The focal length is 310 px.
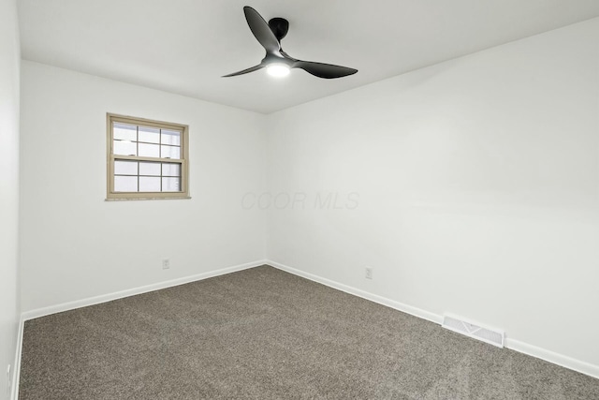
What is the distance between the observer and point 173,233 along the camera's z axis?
13.2ft

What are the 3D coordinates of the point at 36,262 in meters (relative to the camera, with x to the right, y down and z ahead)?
(-2.57, 0.61, 3.04)

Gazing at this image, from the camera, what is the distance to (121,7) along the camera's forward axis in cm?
206

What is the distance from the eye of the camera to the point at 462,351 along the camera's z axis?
2.50m

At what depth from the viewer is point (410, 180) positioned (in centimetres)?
324

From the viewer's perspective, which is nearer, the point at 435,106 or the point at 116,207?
the point at 435,106

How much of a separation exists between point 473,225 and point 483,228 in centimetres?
9

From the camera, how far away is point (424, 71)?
3062 millimetres

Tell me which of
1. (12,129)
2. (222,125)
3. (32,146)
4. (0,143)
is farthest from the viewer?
(222,125)

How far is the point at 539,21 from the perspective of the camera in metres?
2.20

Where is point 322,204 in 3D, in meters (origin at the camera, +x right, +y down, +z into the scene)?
(0.31, 0.06, 4.17)

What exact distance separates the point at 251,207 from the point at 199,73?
221 cm

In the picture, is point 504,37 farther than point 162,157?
No

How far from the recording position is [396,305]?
3.37 metres

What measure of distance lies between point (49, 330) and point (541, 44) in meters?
4.71

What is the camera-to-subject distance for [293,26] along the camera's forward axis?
228 cm

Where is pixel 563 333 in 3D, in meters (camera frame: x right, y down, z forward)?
(1.99, 1.01, 2.35)

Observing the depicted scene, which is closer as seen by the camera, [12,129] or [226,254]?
[12,129]

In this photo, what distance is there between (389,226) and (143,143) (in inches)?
122

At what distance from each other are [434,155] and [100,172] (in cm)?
350

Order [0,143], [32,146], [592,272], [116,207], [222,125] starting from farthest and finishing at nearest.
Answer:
[222,125] > [116,207] > [32,146] > [592,272] > [0,143]

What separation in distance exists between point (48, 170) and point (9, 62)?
2.00 metres

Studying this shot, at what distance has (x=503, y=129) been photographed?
258 centimetres
